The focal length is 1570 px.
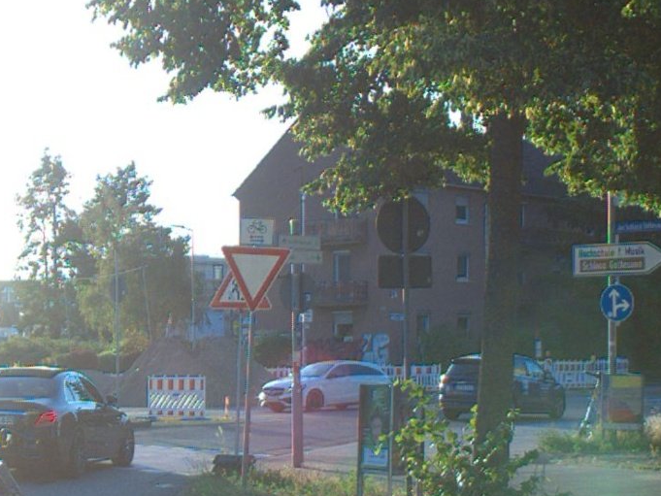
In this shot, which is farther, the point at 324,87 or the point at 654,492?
the point at 654,492

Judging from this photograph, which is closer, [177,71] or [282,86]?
[177,71]

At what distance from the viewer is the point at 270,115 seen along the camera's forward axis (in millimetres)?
16983

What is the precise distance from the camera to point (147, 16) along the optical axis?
560 inches

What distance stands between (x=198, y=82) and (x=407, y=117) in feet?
8.63

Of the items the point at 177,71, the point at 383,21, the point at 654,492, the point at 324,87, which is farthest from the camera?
the point at 654,492

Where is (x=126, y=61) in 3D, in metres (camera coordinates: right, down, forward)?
(-1.92, -1.68, 14.75)

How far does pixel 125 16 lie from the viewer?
14.2m

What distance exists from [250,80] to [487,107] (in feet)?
18.9

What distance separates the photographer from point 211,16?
1394 cm

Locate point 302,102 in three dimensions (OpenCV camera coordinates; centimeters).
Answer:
(-29, -142, 1626)

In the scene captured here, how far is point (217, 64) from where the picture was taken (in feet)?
46.9

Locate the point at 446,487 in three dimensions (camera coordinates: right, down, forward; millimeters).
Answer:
(976, 1926, 13356)

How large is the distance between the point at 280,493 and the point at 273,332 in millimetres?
61084

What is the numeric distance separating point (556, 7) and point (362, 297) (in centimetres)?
6433

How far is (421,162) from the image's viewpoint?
16.0m

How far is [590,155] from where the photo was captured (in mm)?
16482

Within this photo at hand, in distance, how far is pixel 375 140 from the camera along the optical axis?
1625cm

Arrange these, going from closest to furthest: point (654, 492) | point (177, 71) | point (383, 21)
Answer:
point (383, 21)
point (177, 71)
point (654, 492)

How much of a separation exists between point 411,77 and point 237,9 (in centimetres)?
546

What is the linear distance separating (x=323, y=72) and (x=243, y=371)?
138ft

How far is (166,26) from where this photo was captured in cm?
1410
